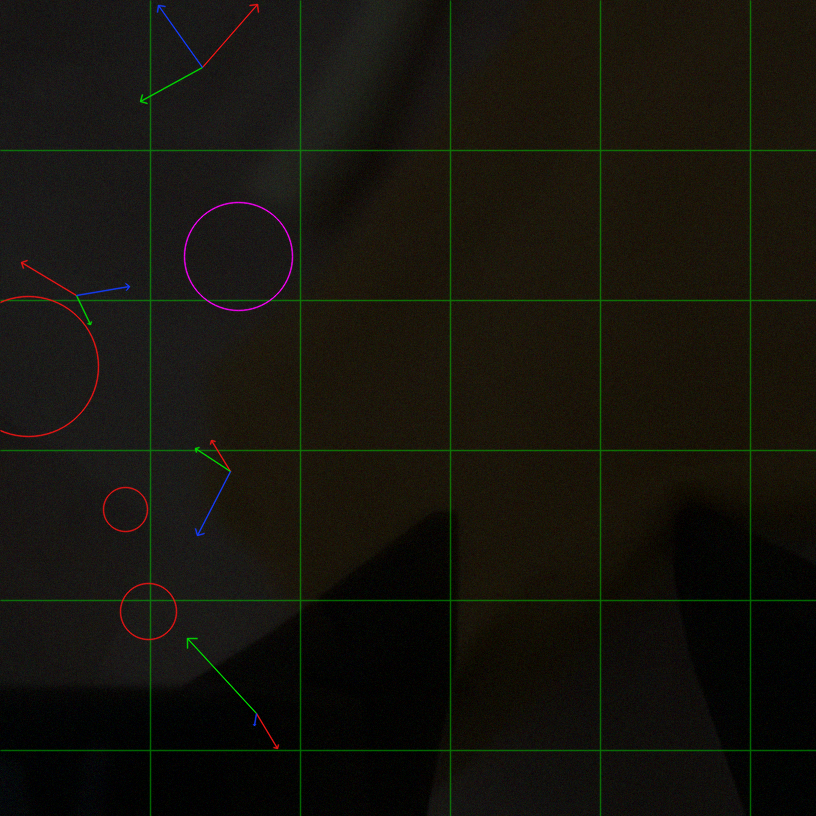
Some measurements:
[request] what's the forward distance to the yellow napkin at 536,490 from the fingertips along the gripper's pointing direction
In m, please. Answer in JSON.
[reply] {"result_m": 0.027}
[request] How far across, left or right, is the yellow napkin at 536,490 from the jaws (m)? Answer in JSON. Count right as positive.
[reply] {"right_m": -0.002}
